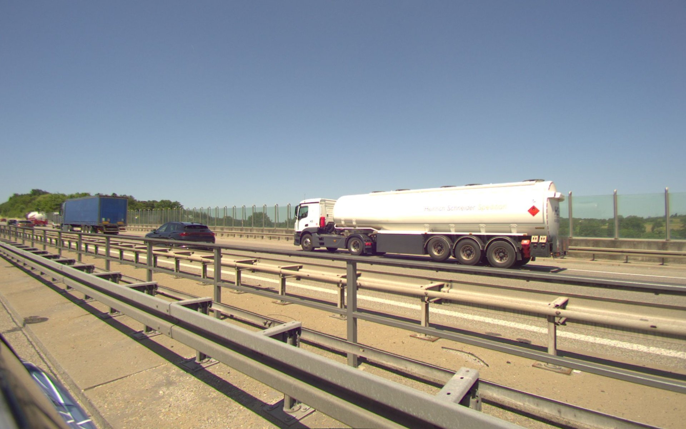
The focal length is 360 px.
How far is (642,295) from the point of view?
27.3 ft

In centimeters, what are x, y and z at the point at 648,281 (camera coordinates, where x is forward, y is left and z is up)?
(1089, -950, -203)

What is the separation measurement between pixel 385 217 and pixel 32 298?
1353 cm

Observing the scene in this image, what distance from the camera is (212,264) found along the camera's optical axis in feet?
24.3

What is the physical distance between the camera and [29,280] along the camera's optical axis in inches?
320

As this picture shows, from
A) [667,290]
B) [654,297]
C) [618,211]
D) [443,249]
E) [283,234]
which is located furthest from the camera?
[283,234]

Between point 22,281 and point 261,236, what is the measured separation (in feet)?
91.9

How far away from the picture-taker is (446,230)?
50.7 ft

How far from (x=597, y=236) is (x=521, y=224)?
2.34 metres

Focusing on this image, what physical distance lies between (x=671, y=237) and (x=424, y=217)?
39.5 ft

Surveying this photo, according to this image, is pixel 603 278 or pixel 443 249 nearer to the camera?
pixel 603 278

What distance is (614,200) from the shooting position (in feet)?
38.9

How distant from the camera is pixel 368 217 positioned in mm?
18050

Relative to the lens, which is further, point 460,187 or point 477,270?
point 460,187

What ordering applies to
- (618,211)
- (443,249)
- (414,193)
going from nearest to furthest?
(618,211)
(443,249)
(414,193)

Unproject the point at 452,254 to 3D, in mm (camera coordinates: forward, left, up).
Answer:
(14949, -4822, -1679)

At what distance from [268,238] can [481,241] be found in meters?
26.6

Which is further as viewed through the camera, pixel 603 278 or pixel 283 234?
pixel 283 234

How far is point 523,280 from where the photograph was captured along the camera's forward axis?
412 inches

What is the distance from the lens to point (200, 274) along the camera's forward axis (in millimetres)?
9577

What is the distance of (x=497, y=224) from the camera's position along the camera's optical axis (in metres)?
13.9

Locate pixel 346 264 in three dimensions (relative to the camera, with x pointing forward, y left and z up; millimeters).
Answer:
(14467, -352, -1993)

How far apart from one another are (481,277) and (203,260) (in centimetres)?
813
